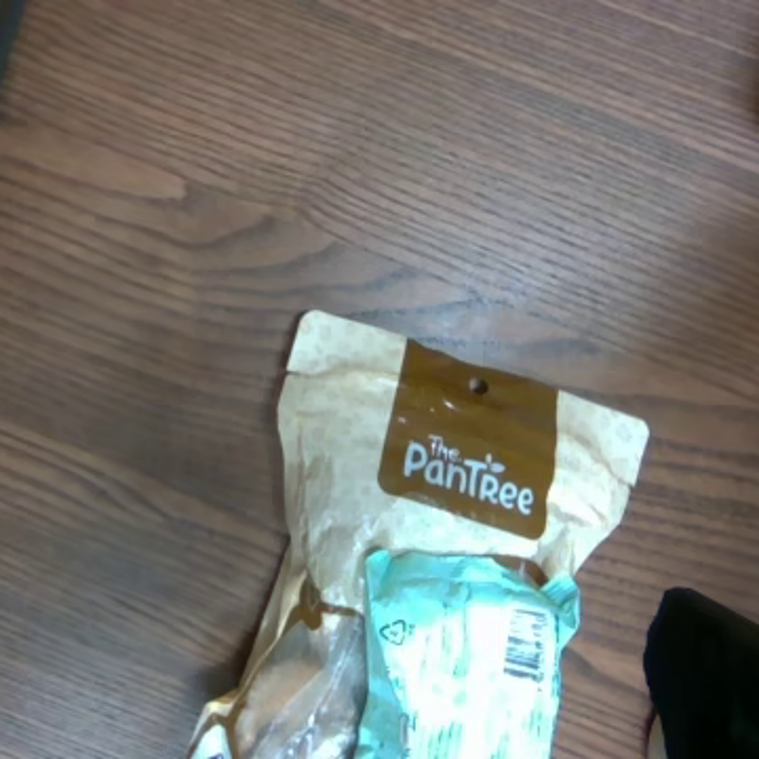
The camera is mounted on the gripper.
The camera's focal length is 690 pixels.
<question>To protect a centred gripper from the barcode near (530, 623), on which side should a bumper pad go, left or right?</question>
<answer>right</answer>
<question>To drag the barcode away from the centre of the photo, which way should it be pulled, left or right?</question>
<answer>right</answer>
